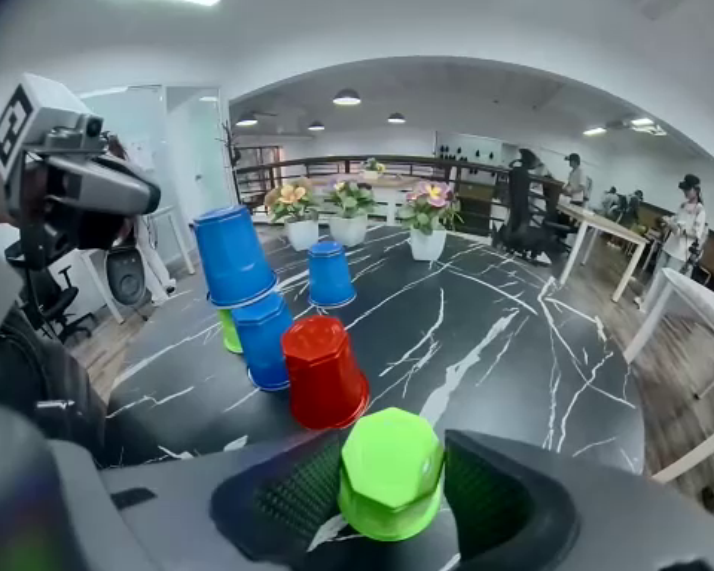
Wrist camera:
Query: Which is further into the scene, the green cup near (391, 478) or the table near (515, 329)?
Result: the table
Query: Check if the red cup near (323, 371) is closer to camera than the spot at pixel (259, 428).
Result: yep
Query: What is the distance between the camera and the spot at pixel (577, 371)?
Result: 180 millimeters
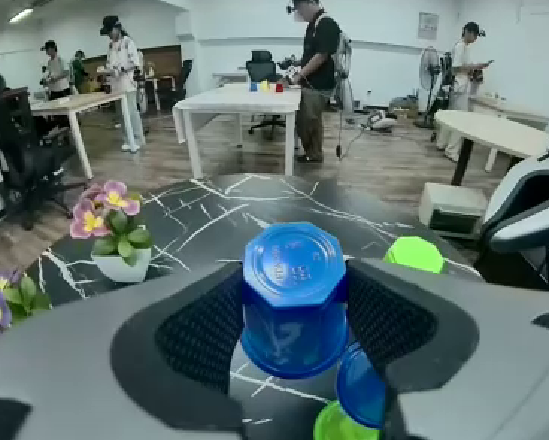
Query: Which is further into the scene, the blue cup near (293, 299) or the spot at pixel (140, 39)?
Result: the spot at pixel (140, 39)
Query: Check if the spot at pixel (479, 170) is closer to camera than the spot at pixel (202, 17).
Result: yep
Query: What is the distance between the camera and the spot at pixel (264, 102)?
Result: 1303 millimeters
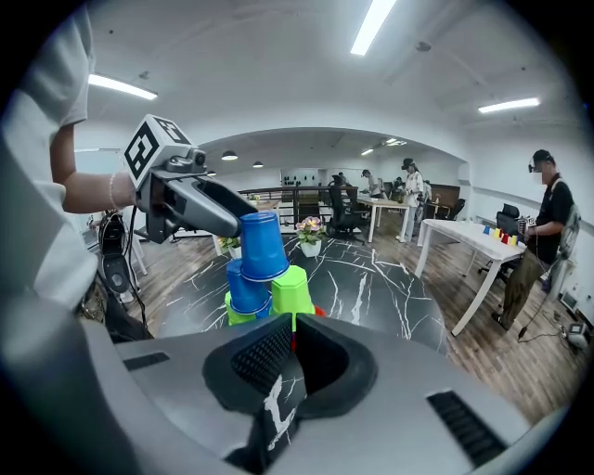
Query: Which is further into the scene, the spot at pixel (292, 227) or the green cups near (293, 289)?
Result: the spot at pixel (292, 227)
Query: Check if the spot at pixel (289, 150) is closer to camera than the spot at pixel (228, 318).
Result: nope
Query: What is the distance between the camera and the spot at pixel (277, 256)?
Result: 177 millimeters
